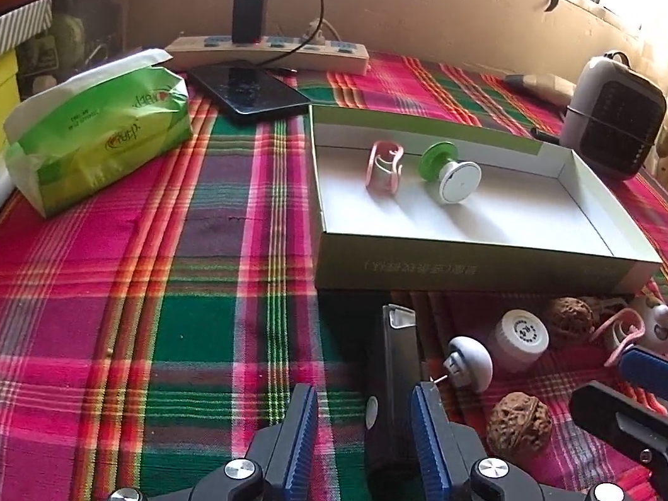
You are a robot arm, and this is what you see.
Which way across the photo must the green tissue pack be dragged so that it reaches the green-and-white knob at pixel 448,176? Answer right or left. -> right
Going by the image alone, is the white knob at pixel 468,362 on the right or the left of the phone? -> right
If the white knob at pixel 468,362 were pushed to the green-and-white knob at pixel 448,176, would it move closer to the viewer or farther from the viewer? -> farther
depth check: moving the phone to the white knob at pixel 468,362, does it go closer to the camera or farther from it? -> closer
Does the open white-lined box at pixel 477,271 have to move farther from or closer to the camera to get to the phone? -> farther
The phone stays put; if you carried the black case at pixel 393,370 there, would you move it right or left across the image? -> left
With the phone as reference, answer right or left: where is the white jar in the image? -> right
